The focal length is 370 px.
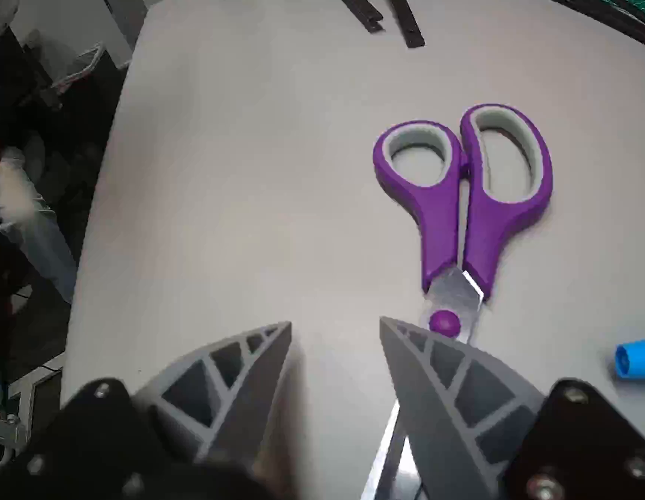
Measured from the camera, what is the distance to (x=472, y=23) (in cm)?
25.5

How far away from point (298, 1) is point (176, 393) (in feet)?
1.455

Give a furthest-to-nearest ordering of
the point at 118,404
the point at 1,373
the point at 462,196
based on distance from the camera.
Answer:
the point at 1,373 > the point at 462,196 > the point at 118,404

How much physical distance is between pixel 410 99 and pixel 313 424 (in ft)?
0.592

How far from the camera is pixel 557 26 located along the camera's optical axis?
22.7cm

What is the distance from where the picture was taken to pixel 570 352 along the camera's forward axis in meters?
0.103

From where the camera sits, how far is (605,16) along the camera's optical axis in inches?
8.47

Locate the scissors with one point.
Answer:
[460, 191]

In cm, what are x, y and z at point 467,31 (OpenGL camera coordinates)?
(10.8, 16.4, -24.7)

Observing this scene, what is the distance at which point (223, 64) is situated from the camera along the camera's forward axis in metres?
0.313

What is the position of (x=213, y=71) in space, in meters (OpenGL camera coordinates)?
(-0.099, 0.158, -0.308)

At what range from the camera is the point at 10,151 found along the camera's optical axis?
1.154m

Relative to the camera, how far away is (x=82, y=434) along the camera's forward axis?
61 mm

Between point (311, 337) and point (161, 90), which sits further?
point (161, 90)

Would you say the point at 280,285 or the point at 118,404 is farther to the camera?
the point at 280,285

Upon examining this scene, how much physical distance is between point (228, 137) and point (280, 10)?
248mm

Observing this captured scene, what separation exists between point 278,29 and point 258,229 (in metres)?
0.266

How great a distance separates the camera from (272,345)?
101 millimetres
